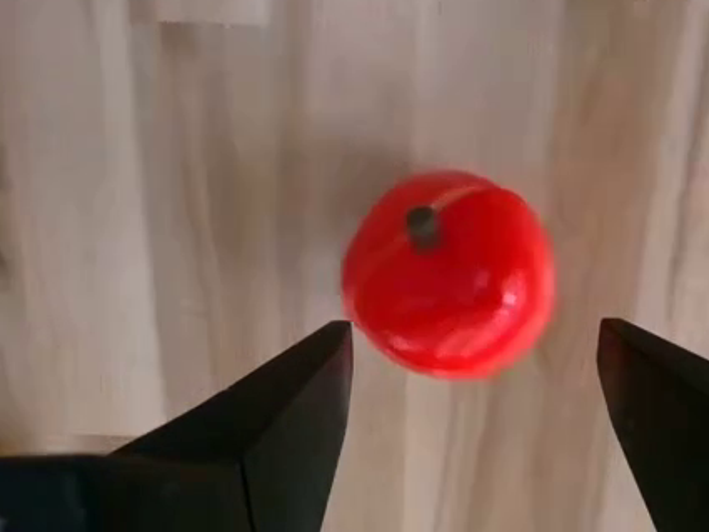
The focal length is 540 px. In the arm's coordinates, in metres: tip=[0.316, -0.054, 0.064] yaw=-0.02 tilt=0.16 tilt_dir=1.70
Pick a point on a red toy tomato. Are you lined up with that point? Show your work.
Red toy tomato: pixel (447, 264)
Where the gripper would land: (475, 309)
Gap right in the picture: about -0.007 m
Gap up in the picture: about 0.011 m
Picture right, in the arm's axes = (cos(yaw), sin(yaw)) = (cos(-0.02), sin(-0.02)) = (1.000, -0.020)
Picture up, in the arm's axes = (-sin(yaw), cos(yaw)) = (0.020, 1.000)
Move = gap right * picture right + gap up * picture up = -0.007 * (1.000, -0.020) + 0.011 * (0.020, 1.000) = (-0.007, 0.011) m
Goal = tip + move = (0.316, -0.054) + (-0.007, 0.011) = (0.309, -0.043) m
Distance to move = sqrt((-0.007)^2 + 0.011^2) = 0.013 m
Lined up (within 0.02 m)? 0.013 < 0.02, so yes
